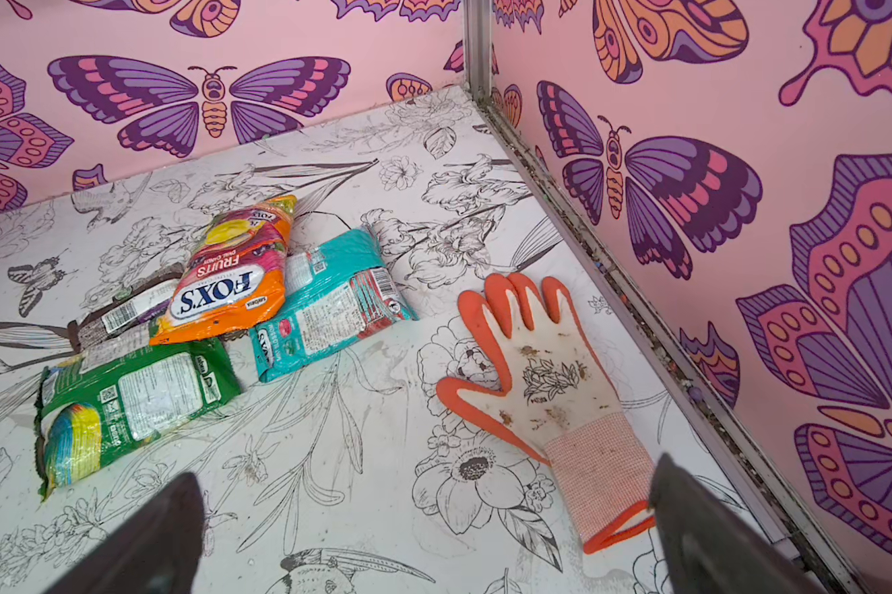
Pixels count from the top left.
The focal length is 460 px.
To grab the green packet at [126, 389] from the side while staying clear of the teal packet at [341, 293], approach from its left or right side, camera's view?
left
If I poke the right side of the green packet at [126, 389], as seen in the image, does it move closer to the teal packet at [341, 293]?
no
